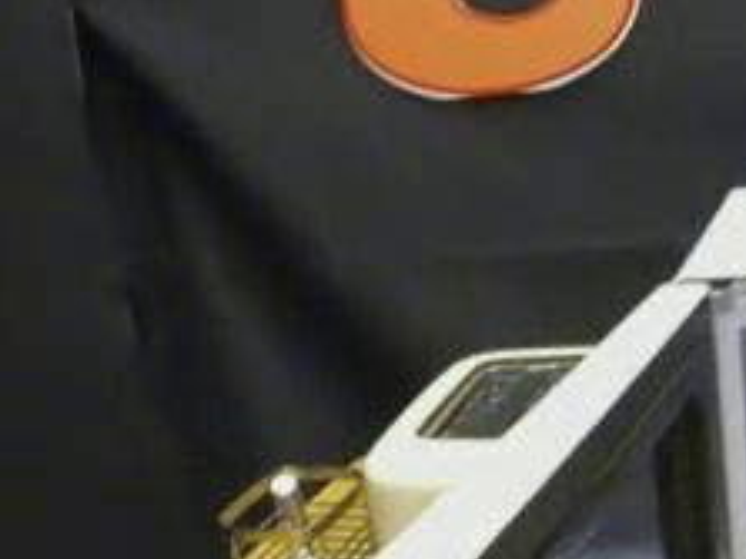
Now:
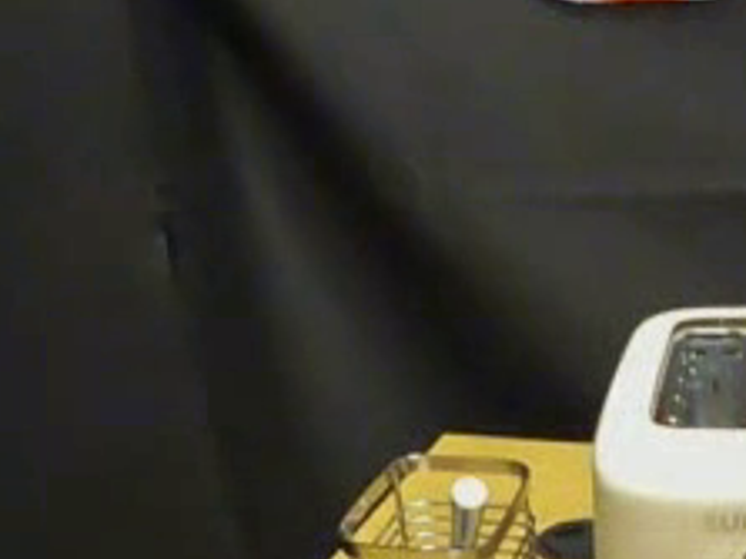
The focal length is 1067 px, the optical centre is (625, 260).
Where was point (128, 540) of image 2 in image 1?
[117, 553]
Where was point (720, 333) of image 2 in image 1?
[513, 369]
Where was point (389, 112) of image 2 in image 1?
[301, 195]
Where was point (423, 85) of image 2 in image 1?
[325, 172]
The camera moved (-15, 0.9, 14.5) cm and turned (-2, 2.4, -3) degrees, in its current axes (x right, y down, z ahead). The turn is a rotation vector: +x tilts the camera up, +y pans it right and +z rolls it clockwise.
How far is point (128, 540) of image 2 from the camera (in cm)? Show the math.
Same point in image 1: (117, 553)
Lens distortion: too large to triangulate
Estimated depth: about 77.3 cm
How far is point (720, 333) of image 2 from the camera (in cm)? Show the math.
Same point in image 1: (513, 369)
Lens distortion: too large to triangulate
Estimated depth: about 50.6 cm
